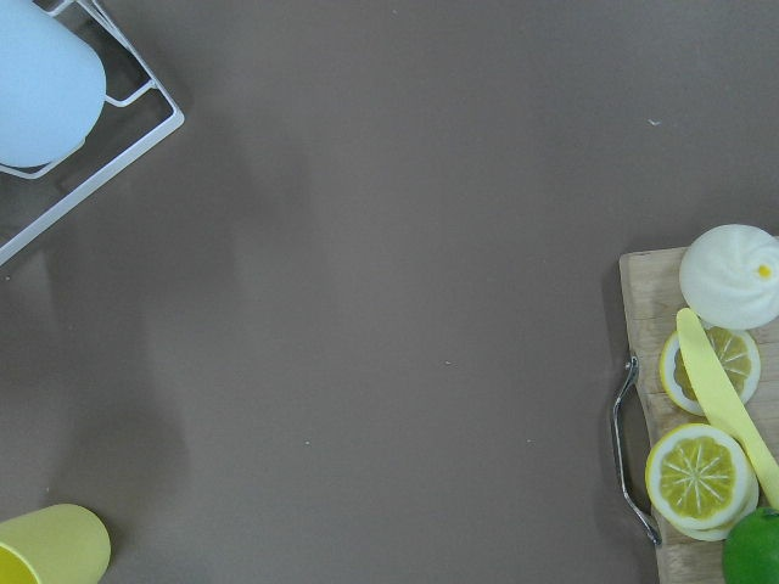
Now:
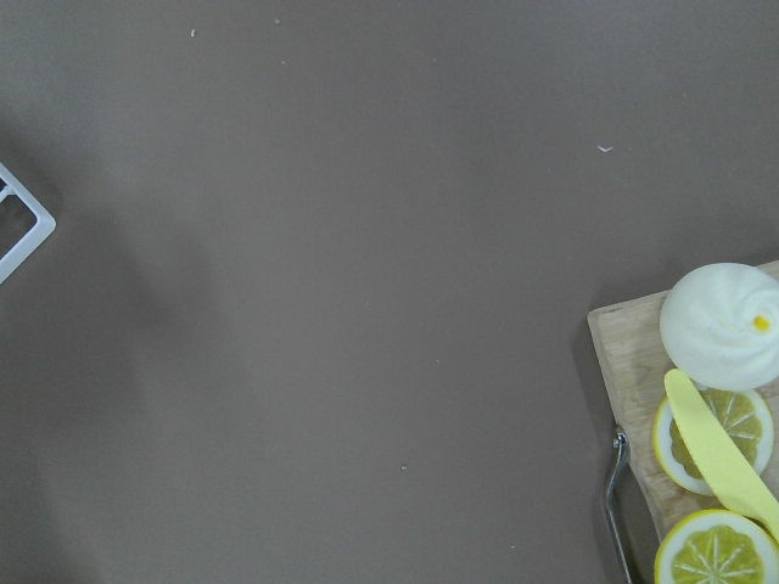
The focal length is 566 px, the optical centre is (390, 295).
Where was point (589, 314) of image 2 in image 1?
[621, 256]
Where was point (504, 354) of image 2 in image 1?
[545, 281]
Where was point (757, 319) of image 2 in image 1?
[761, 268]
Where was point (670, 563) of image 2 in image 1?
[660, 461]
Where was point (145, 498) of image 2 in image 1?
[229, 357]
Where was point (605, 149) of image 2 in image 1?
[654, 122]
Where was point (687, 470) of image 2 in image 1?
[684, 392]
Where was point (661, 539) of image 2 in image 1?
[654, 444]
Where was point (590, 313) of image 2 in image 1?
[623, 255]
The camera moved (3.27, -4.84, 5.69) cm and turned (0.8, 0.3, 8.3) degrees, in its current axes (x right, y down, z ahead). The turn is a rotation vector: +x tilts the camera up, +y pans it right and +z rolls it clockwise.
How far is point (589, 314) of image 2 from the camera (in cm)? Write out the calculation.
Match in image 1: (621, 256)
Lens distortion: small
Corrected for the turn = (621, 256) rotated by (-0.8, -0.3, -8.3) degrees = (610, 231)
Parallax in y = 231 − 314 = -83 px
Pixels from centre = 231 − 295 = -64 px
Depth = (focal length × move down − pixels from centre × move ahead) / parallax = (566 × (-4.84) − (-64) × 5.69) / (-83) = (-2739.44 − (-364.16)) / (-83) = -2375.28 / (-83) = 28.6 cm
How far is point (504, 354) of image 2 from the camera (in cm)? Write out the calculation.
Match in image 1: (545, 281)
Lens distortion: small
Corrected for the turn = (545, 281) rotated by (-0.8, -0.3, -8.3) degrees = (539, 267)
Parallax in y = 267 − 354 = -87 px
Pixels from centre = 267 − 295 = -28 px
Depth = (focal length × move down − pixels from centre × move ahead) / parallax = (566 × (-4.84) − (-28) × 5.69) / (-87) = (-2739.44 − (-159.32)) / (-87) = -2580.12 / (-87) = 29.7 cm
